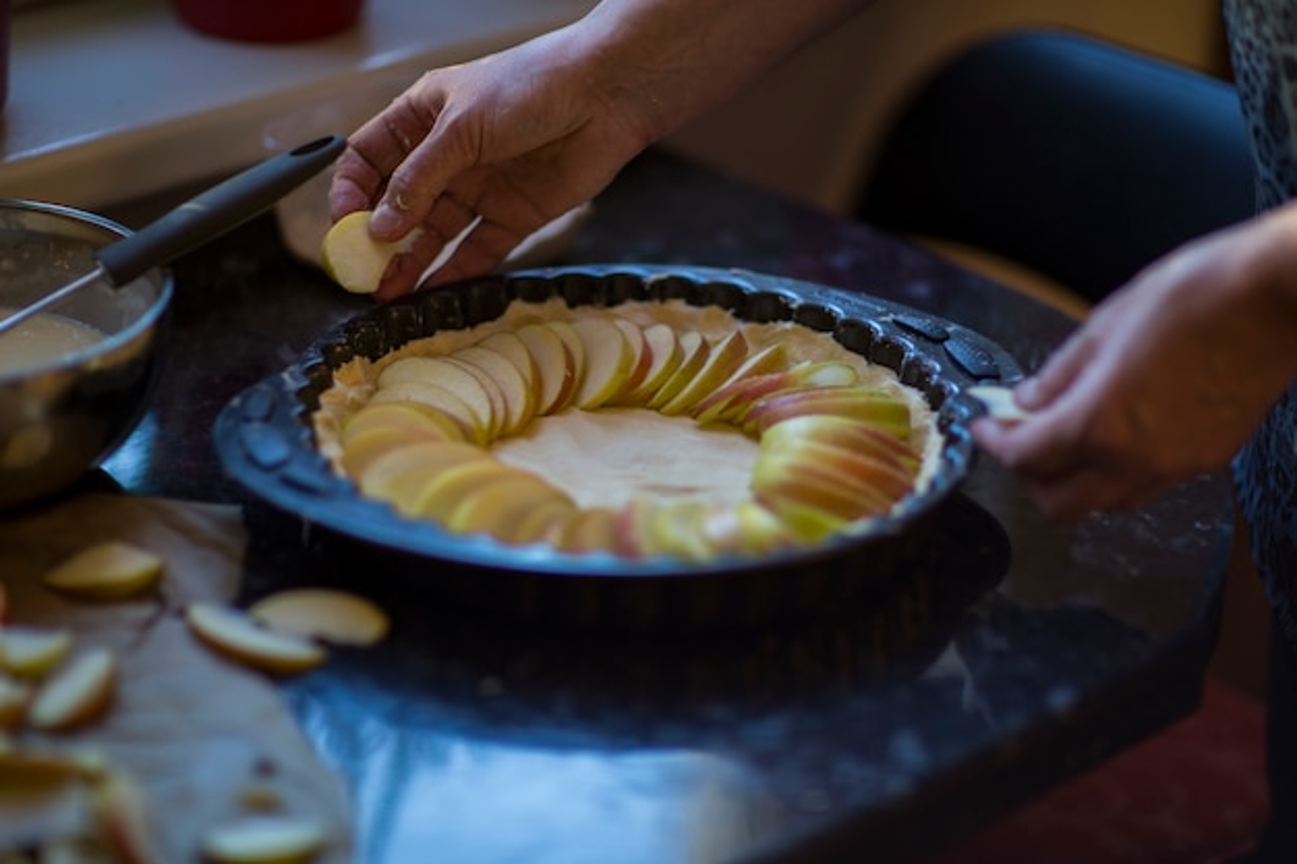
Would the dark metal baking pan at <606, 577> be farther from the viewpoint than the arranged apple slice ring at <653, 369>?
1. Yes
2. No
2.
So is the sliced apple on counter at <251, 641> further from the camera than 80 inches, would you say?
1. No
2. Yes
1.
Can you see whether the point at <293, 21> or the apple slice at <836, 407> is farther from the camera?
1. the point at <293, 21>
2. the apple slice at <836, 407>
1.
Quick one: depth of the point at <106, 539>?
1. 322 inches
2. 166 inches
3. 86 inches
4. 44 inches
4.
